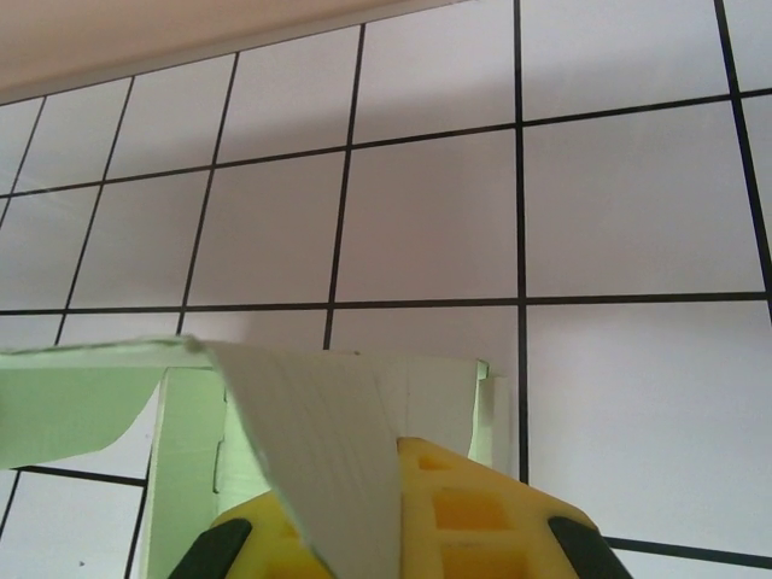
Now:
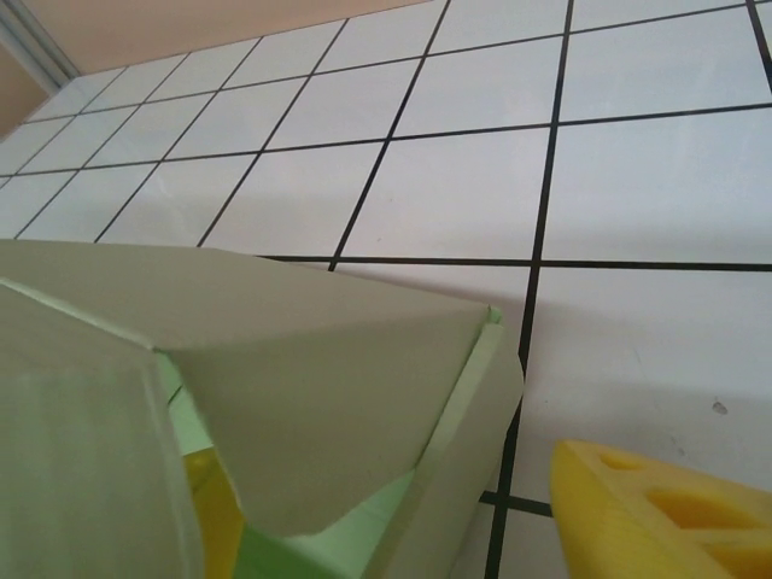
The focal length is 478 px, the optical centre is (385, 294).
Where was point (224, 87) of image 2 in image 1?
[109, 176]
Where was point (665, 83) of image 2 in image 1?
[643, 239]
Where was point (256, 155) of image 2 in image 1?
[178, 314]
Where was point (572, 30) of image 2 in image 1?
[525, 118]
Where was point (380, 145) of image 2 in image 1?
[323, 315]
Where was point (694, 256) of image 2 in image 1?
[687, 536]
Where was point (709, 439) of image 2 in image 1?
out of view
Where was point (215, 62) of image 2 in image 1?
[84, 121]
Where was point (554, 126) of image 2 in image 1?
[521, 303]
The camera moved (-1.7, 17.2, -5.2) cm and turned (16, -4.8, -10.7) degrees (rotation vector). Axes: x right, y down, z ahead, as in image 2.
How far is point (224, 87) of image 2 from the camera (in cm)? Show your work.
In image 1: (109, 176)
Lens distortion: small
Without the rotation = (109, 176) rotated by (-16, 4.8, 10.7) degrees = (182, 272)
Disparity in y = 272 - 87 = 185 px
Pixels from centre = 272 - 294 = -22 px
Depth = (focal length * move down - pixels from centre * move ahead) / disparity = (478 * 17.2 - (-22) * (-5.2)) / 185 = (8221.6 - 114.4) / 185 = 8107.2 / 185 = 43.8 cm
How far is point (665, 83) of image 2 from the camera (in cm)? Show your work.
In image 1: (643, 239)
Lens distortion: small
Without the rotation = (643, 239) rotated by (-16, 4.8, 10.7) degrees = (697, 430)
Disparity in y = 430 - 83 = 347 px
Pixels from centre = 430 - 294 = 136 px
Depth = (focal length * move down - pixels from centre * move ahead) / disparity = (478 * 17.2 - 136 * (-5.2)) / 347 = (8221.6 - (-707.2)) / 347 = 8928.8 / 347 = 25.7 cm
